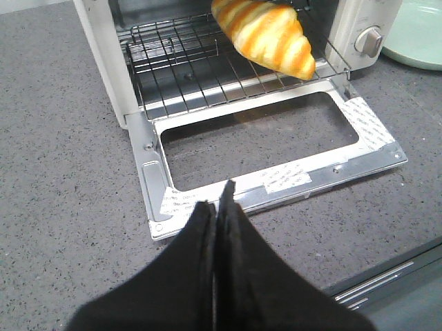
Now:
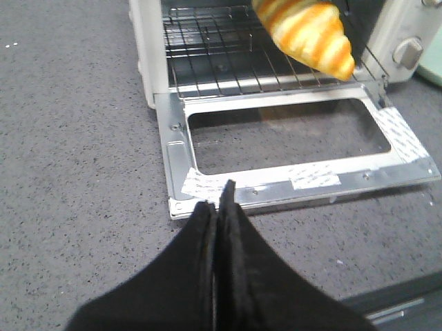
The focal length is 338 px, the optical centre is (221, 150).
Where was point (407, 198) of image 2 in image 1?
[379, 184]
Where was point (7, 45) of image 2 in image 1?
out of view
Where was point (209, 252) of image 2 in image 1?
on the gripper
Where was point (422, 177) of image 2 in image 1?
[389, 163]
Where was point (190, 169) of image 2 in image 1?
[167, 188]
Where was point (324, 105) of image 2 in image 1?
[294, 101]
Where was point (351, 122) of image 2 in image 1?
[322, 114]
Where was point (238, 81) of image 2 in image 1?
[203, 92]
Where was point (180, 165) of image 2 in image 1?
[157, 186]
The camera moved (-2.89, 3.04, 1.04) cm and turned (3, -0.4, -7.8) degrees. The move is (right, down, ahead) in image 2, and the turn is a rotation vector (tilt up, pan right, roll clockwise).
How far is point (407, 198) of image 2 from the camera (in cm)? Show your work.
Same point in image 1: (379, 184)
Lens distortion: small
With the camera's turn undone = (379, 184) rotated by (-3, 0.4, 7.8) degrees = (376, 224)
Shift in x = 376 - 407 = -31 px
Pixels from centre = 376 - 221 = 155 px
Depth = (focal length × move right - pixels from centre × move ahead) / shift = (338 × (-2.89) - 155 × 1.04) / (-31) = (-976.82 - 161.2) / (-31) = -1138.02 / (-31) = 36.7 cm
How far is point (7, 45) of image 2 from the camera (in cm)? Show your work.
Same point in image 1: out of view, so can't triangulate
Depth by eye ≈ 51.6 cm
